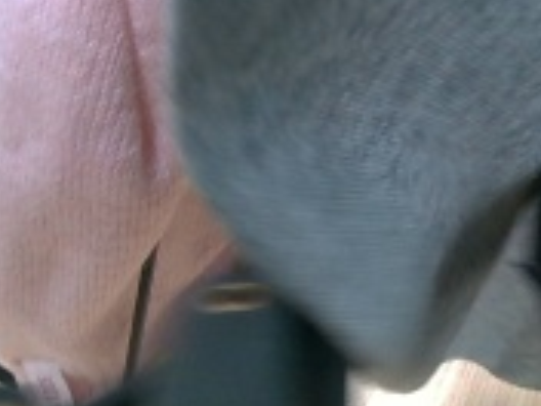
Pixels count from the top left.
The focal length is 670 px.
The point at <253, 296> and the point at <16, 367>: which one is nearer to the camera? -> The point at <253, 296>
How far does the point at <305, 41> lie from the point of view of this shot? -> 7.3 centimetres
I'd like to know the distance between the point at <16, 367> and the point at <305, 41>. -> 17.9 centimetres
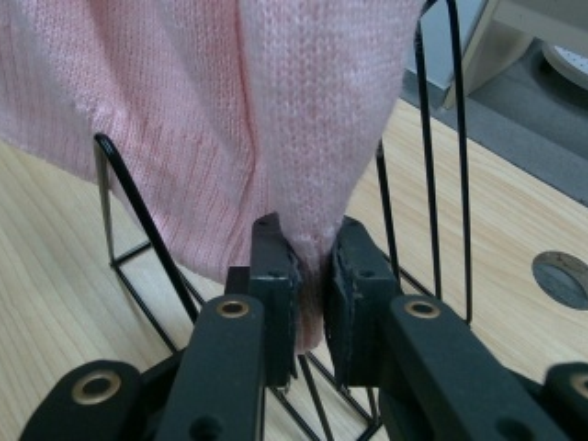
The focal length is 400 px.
The point at <17, 407> and the point at <291, 78>: which one is nearer to the camera? -> The point at <291, 78>
How far does the point at <293, 313> lie from the point of view of this shot? -> 8.1 centimetres
I'd like to know the distance between the point at <403, 113> and the point at <17, 407>. -> 39.8 centimetres
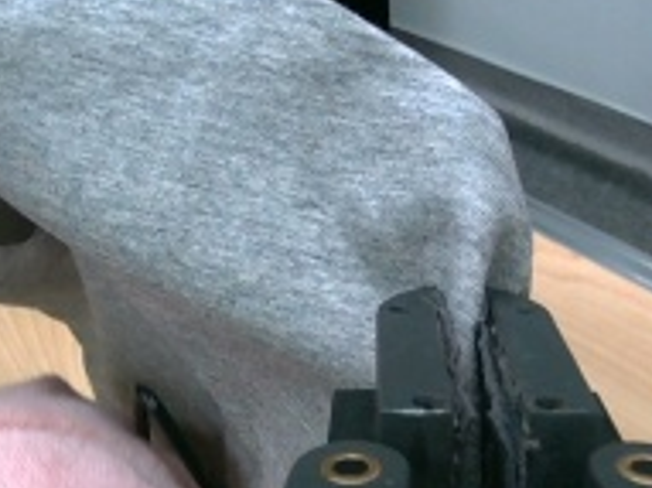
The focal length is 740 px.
The point at <175, 39> and the point at <612, 32>: which one is nearer to the camera? -> The point at <175, 39>
How far does the point at <288, 373> lie from the point of view of this shot? -> 13.4 centimetres
I'd like to know the distance between the point at <612, 32> and the point at <366, 431>. -> 145.1 centimetres
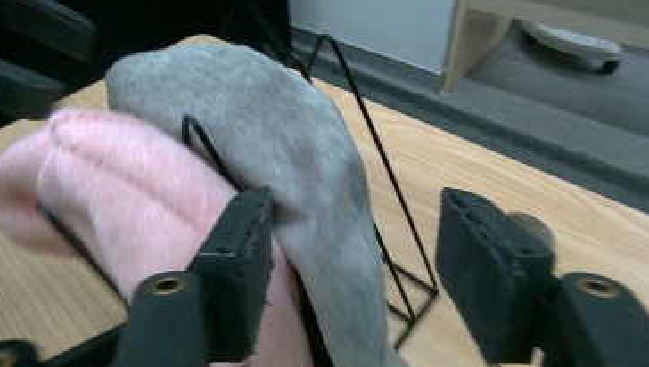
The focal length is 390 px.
The point at <66, 48> and the point at <398, 72>: which one is nearer to the camera? -> The point at <66, 48>
How far does the point at <457, 50> lie from the point of view of this shot? -> 137.9 centimetres
I'd like to know the distance between the point at <398, 72> and the point at <202, 70>. -> 150.3 centimetres
